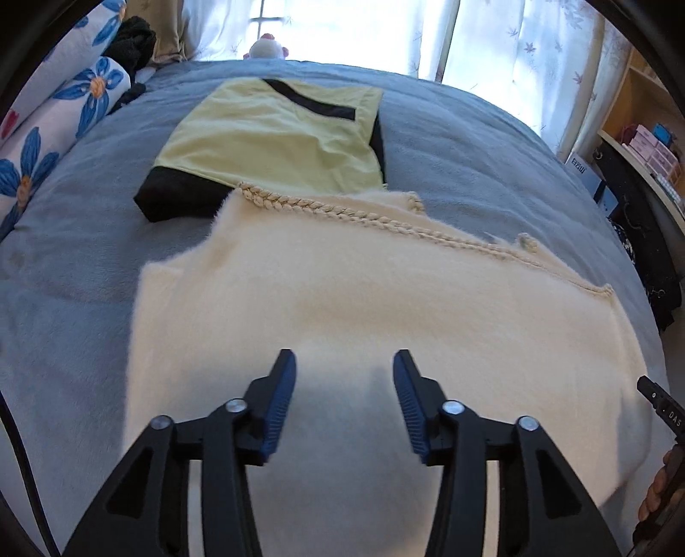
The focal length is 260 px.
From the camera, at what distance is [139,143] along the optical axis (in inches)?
10.86

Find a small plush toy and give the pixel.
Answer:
(268, 46)

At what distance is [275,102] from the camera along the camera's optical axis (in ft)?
0.95

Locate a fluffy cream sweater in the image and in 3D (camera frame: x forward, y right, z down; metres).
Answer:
(343, 307), at (0.158, 0.001, 0.010)

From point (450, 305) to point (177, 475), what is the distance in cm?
17.3

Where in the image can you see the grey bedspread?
[76,266]

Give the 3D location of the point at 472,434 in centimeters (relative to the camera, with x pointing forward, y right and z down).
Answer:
(6.2, 3.8, 4.2)

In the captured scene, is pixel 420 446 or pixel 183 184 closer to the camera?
pixel 420 446

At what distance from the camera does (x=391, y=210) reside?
8.37 inches

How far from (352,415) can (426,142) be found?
0.41 m

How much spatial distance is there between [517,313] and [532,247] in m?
0.14

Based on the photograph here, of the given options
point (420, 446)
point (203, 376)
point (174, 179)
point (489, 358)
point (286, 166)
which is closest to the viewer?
point (420, 446)

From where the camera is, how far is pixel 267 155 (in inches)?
9.18

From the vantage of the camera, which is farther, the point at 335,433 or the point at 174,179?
the point at 174,179

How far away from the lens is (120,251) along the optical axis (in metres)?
0.18

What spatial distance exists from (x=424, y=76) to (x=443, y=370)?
3.658 feet

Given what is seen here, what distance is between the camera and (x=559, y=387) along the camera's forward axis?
13.5 centimetres

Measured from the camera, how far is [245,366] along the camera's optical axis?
0.432ft

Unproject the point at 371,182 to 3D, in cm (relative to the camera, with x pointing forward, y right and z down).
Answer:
(23.2, 2.8, -10.1)

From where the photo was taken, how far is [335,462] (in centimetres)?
10.8
